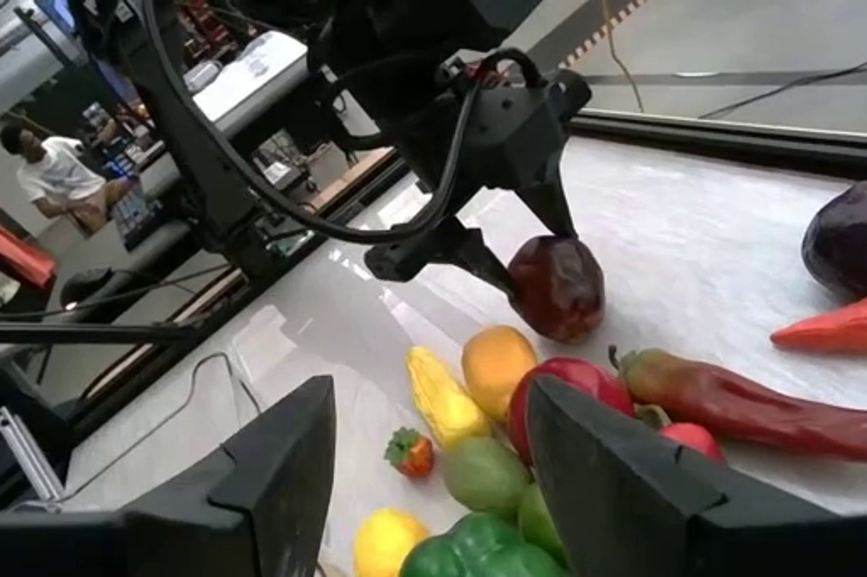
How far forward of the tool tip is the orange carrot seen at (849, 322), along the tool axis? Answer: Roughly 17.5 centimetres.
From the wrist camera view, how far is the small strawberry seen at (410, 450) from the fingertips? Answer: About 28.9 centimetres from the small strawberry seen at (410, 450).
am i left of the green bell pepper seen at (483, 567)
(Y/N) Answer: Y
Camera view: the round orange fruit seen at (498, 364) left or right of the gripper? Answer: right
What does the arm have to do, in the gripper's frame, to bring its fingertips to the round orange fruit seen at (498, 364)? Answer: In the gripper's own frame, the offset from the fingertips to the round orange fruit seen at (498, 364) is 6.9 centimetres right, 10.8 centimetres down and 24.0 centimetres forward.
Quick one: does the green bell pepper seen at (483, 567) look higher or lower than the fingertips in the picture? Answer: The green bell pepper seen at (483, 567) is lower in the picture.
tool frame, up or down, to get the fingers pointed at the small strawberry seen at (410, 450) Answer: In the end effector's frame, the vertical direction toward the small strawberry seen at (410, 450) is down.
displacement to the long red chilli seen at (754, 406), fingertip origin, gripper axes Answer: 17.8 centimetres right, 8.6 centimetres down and 14.6 centimetres forward in the gripper frame.
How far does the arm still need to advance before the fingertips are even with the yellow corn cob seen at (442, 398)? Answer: About 24.5 centimetres.
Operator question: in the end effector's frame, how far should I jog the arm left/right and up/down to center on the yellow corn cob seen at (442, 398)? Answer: The in-plane displacement from the gripper axis to the yellow corn cob seen at (442, 398) amounts to 3.3 centimetres right and 13.7 centimetres down.
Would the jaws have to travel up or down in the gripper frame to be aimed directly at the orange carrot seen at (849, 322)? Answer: To aim directly at the orange carrot seen at (849, 322), the end effector must shift, in its own frame, down.
